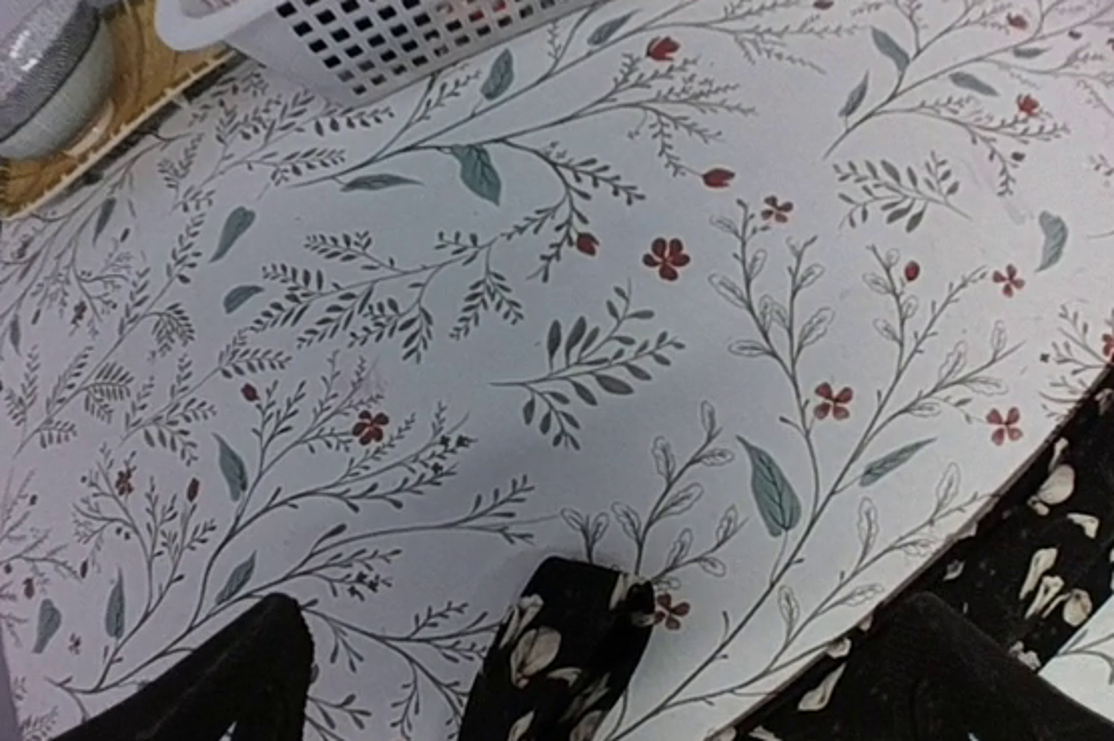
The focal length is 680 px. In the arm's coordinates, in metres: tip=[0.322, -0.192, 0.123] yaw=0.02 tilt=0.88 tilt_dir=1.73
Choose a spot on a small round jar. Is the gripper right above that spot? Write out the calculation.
Small round jar: at (43, 67)
Spot straight below the gripper: (665, 613)
Error right in the image: about -0.314 m
Error up in the image: about 0.238 m
Image right, in the arm's axes = (cos(yaw), sin(yaw)) = (cos(0.02), sin(0.02)) = (1.000, 0.020)
Image up, in the arm's axes = (-sin(yaw), cos(yaw)) = (-0.020, 1.000)
Move = error right * image right + error up * image up = -0.314 * (1.000, 0.020) + 0.238 * (-0.020, 1.000) = (-0.319, 0.232) m
Goal = tip + move = (0.322, -0.192) + (-0.319, 0.232) = (0.003, 0.040) m
Length of the move = sqrt((-0.319)^2 + 0.232^2) = 0.394 m
Lined up (within 0.02 m)? 0.394 >= 0.02, so no
